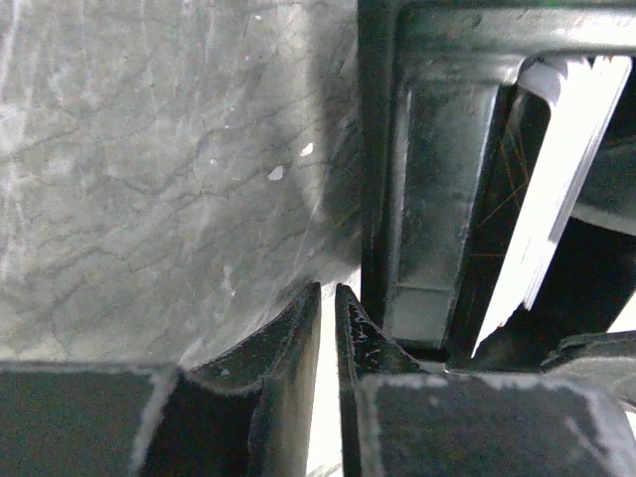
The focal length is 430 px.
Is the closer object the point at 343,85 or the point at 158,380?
the point at 158,380

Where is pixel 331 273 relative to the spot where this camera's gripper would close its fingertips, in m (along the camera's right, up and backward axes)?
(0.002, 0.006, -0.006)

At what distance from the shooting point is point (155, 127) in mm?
85

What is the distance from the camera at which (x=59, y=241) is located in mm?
84

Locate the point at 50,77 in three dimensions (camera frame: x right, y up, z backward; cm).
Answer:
(-4.2, 2.6, -7.0)

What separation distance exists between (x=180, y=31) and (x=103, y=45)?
0.014 meters

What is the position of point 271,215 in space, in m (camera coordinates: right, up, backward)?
(-0.012, 0.006, -0.119)

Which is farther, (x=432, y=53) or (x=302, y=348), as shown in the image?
(x=302, y=348)

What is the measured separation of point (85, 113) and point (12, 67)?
0.012 meters

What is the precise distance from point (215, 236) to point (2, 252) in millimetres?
43

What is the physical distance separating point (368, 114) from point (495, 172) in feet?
0.100

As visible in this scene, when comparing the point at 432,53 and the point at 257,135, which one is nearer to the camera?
the point at 432,53

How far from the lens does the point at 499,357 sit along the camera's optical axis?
0.132 m

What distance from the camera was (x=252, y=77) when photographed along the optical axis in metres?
0.094

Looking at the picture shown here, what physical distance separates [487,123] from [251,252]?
0.071 meters

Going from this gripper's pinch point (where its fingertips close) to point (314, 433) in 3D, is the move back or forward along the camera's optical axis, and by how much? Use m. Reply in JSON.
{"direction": "forward", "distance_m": 0.070}

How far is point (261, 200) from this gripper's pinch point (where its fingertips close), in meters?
0.049

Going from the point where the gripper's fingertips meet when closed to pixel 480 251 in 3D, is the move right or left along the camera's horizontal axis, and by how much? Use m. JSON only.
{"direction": "right", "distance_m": 0.037}

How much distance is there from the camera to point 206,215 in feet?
0.341

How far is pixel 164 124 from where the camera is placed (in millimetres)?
86

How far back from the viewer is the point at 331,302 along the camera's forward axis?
166 millimetres

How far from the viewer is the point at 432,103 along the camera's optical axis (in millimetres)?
75

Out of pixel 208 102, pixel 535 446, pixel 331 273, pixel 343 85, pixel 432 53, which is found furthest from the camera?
pixel 331 273

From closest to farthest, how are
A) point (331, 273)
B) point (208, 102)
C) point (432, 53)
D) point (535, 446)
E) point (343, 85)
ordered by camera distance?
point (535, 446), point (432, 53), point (208, 102), point (343, 85), point (331, 273)

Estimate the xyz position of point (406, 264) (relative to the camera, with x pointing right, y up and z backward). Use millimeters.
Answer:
(23, -7, -109)

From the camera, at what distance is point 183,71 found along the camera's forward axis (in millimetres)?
83

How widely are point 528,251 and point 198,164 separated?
8.0cm
